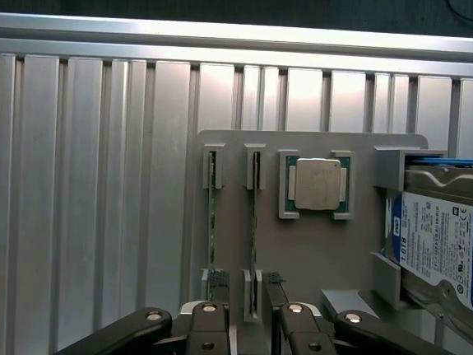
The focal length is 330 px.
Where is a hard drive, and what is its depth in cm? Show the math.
Location: (449, 248)
Edge pixels: (439, 166), (439, 317)
Apparent size = 317 - 166 = 151 px
Real size ≈ 9.9 cm
Distance = focal length * real size / apparent size = 330 * 9.9 / 151 = 21.6 cm
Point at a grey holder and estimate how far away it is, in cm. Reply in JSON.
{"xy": [313, 248], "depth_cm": 28.7}
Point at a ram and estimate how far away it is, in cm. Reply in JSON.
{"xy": [252, 231], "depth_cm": 27.9}
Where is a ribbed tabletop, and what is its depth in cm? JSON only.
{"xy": [90, 207], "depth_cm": 29.3}
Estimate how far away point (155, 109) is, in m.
0.292
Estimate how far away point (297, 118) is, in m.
0.293
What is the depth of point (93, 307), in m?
0.294
